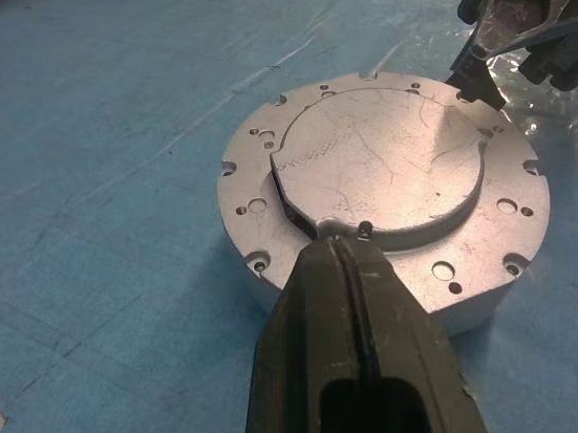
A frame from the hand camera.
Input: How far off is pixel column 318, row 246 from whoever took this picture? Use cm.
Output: Pixel column 318, row 246 sits about 9.2 cm away.
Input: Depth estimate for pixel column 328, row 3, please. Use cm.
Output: 32.0 cm.
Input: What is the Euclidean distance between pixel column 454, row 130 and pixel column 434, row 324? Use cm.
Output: Around 8.3 cm, point to point.
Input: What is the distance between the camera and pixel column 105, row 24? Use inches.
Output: It's about 12.0 in away.
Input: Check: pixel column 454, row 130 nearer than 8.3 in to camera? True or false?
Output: true
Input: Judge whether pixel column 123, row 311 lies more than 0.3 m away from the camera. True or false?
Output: false
